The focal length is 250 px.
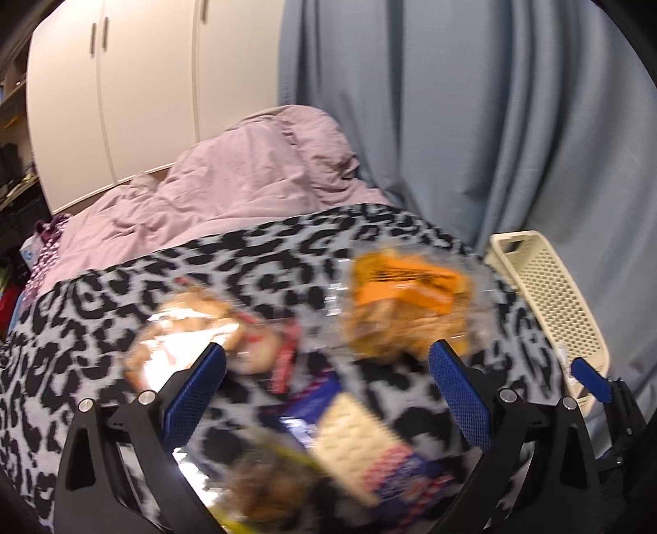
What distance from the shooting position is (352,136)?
769 mm

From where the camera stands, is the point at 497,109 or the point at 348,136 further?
the point at 348,136

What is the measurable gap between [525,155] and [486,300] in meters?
0.276

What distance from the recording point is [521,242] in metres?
0.334

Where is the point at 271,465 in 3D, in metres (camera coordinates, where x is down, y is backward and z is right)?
(0.105, -0.104, -0.030)

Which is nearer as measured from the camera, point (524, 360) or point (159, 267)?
point (524, 360)

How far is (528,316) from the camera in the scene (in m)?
0.224

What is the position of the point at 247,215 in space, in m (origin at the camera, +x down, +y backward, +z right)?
(-0.121, -0.522, -0.173)

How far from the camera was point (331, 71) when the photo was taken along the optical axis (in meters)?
0.718

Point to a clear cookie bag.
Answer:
[185, 337]

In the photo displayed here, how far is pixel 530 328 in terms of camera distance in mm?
212

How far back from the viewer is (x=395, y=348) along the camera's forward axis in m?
0.158

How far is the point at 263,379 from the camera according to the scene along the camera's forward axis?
0.162 meters

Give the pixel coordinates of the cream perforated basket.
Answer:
(554, 296)

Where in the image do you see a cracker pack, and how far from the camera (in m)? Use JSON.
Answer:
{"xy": [357, 436], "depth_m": 0.124}

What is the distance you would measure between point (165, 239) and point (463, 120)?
644mm

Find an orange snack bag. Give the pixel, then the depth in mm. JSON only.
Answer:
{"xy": [407, 304], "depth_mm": 152}

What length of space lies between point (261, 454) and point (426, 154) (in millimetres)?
549

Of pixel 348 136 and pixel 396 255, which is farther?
pixel 348 136

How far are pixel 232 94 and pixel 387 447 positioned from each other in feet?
4.079

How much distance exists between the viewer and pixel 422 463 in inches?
4.31

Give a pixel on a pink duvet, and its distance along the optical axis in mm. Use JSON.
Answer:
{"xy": [230, 177], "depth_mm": 663}
